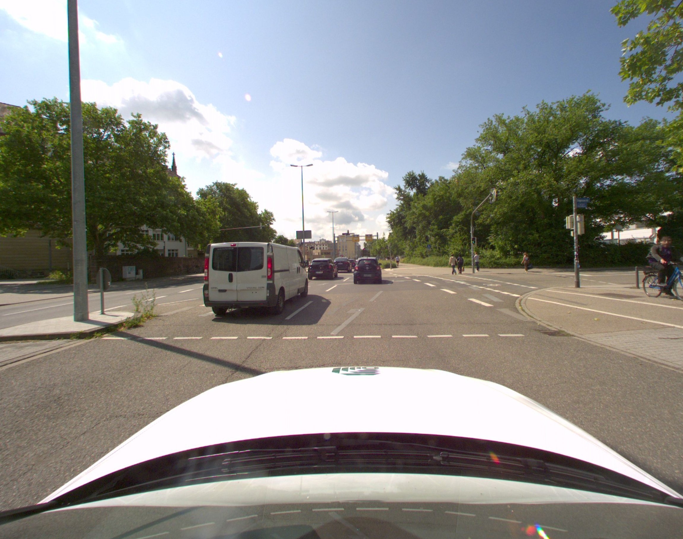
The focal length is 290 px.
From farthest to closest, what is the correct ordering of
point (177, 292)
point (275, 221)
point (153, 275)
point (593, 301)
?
point (275, 221) > point (153, 275) > point (177, 292) > point (593, 301)

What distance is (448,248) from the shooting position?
33921mm

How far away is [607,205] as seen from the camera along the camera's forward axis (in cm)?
2606

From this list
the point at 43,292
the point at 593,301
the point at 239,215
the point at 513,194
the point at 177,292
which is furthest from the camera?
the point at 239,215

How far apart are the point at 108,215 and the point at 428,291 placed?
1107 inches

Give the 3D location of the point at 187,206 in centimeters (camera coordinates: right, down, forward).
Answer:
(-1599, -645, 3024)

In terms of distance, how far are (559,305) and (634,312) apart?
1.64m

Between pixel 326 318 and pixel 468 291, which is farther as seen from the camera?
pixel 468 291

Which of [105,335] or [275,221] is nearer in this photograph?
[105,335]

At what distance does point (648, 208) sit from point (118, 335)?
3810 centimetres

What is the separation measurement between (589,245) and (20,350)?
117 ft

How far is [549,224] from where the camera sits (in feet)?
90.3

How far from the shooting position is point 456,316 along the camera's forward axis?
7203 millimetres

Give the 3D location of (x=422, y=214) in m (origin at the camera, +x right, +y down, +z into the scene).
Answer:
(11.35, -7.56, 39.52)

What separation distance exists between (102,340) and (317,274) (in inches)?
577

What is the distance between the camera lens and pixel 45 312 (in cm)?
1046

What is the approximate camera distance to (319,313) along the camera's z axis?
792 centimetres

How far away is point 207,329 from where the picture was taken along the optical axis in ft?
20.9

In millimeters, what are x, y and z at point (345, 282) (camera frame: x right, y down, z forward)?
(263, 784, 17419)

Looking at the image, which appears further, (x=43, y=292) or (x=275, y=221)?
(x=275, y=221)

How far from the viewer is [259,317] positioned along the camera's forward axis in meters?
7.56

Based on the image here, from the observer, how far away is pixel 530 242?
27857mm

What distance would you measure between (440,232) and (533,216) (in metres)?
10.7
